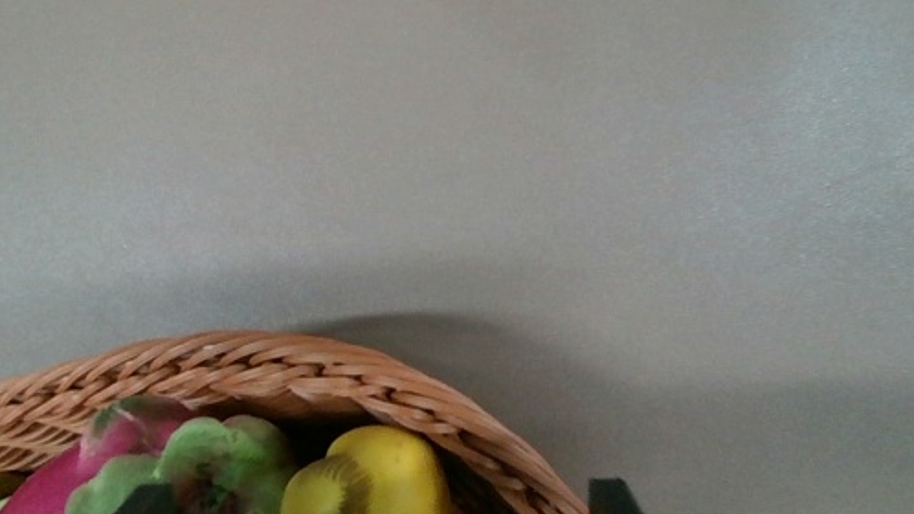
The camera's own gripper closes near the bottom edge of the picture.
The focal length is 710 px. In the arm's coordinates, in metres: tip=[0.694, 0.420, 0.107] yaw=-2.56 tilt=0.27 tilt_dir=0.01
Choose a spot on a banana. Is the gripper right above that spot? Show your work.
Banana: at (375, 500)
Where the gripper would land: (421, 453)
Gap right in the picture ~ -0.010 m
Gap up in the picture ~ -0.010 m
Picture right, in the arm's axes = (cos(yaw), sin(yaw)) = (cos(-2.56), sin(-2.56)) = (-0.836, -0.549)
Picture up, in the arm's axes = (-sin(yaw), cos(yaw)) = (0.549, -0.836)
Move = gap right * picture right + gap up * picture up = -0.010 * (-0.836, -0.549) + (-0.010) * (0.549, -0.836) = (0.003, 0.014) m
Goal = tip + move = (0.694, 0.420) + (0.003, 0.014) = (0.697, 0.434) m
Distance to move = sqrt(0.003**2 + 0.014**2) = 0.014 m
Lined up (within 0.02 m)? 0.014 < 0.02, so yes
